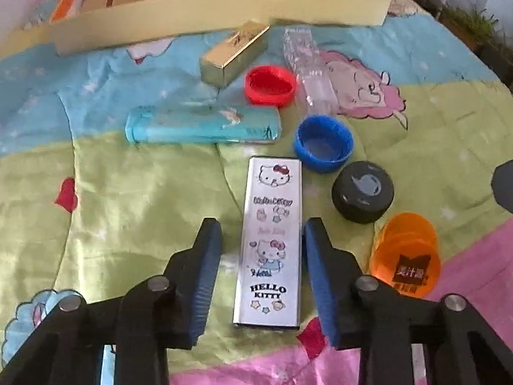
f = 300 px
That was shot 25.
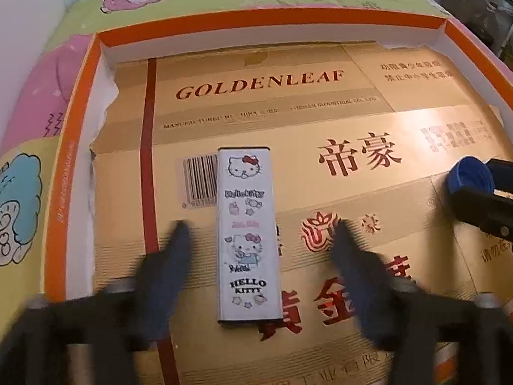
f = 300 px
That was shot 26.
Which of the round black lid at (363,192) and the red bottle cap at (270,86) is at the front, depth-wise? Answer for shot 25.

The round black lid, it seems.

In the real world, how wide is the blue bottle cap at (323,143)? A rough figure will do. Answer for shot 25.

0.03 m

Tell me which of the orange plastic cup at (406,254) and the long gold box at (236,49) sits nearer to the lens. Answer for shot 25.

Closer: the orange plastic cup

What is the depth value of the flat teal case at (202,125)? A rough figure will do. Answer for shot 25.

0.15 m from the camera.

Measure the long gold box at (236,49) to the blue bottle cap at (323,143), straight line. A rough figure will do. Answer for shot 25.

Close to 0.08 m.

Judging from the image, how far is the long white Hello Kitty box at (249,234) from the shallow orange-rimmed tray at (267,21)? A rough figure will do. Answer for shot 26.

Around 0.15 m.

